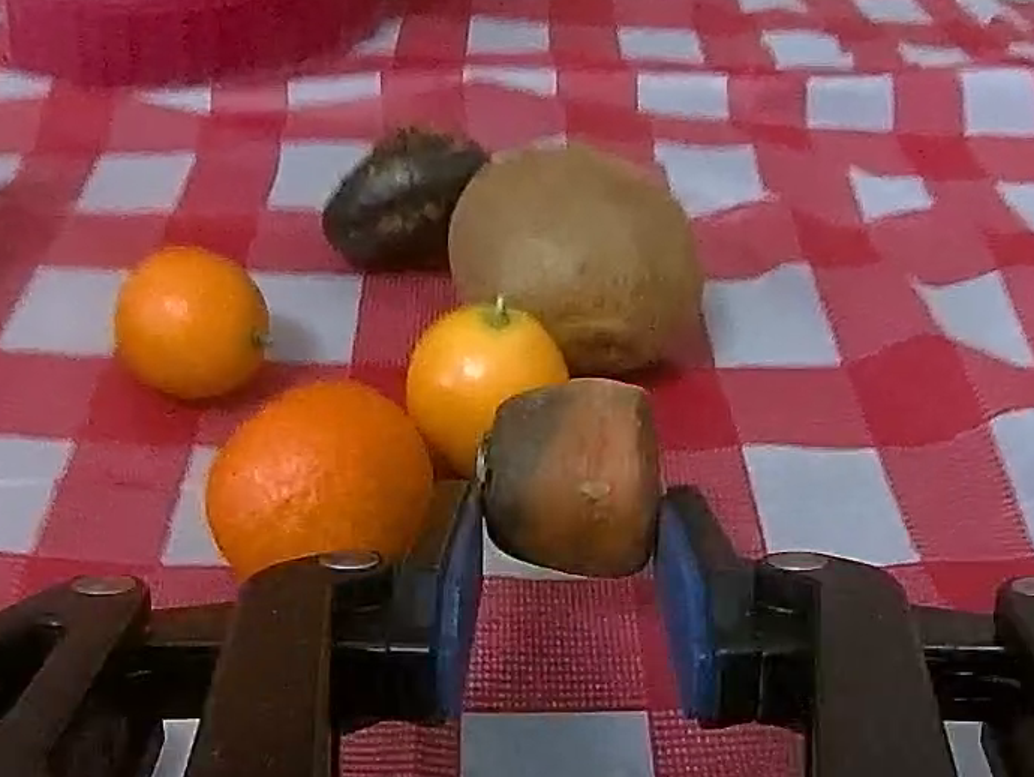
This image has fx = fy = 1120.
[request] Is the brownish fruit seen at column 567, row 468 on the right-hand or left-hand side of the dark rough fruit seen at column 391, row 212 in this picture?
[reply] right
[request] The dark rough fruit seen at column 391, row 212 is the goal: which vertical direction on screen gets the brownish fruit seen at column 567, row 468 there?
[reply] up
[request] Hey, quick question: would the brownish fruit seen at column 567, row 468 be narrow enough for the gripper if the fingers open to 12mm? Answer yes or no.
[reply] no
[request] The brownish fruit seen at column 567, row 468 is the target. Does the dark rough fruit seen at column 391, row 212 need to go farther from the camera or closer to it to reach it? Answer with one word.
[reply] closer
